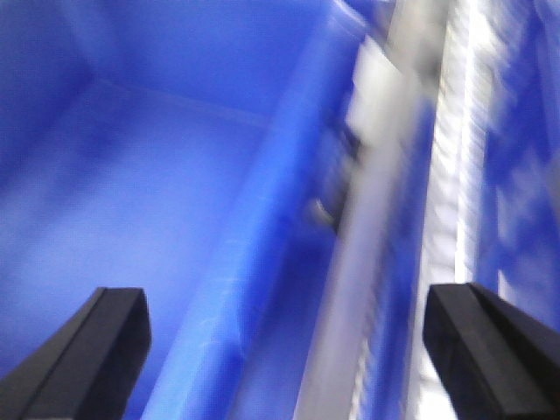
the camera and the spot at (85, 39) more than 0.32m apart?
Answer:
Yes
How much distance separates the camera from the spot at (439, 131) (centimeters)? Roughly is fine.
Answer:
50cm
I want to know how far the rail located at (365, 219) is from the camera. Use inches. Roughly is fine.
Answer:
16in
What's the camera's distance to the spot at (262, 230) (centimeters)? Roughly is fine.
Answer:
22cm
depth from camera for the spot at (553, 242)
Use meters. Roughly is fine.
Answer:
0.27m
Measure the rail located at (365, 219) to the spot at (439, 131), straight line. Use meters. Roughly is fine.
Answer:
0.17m
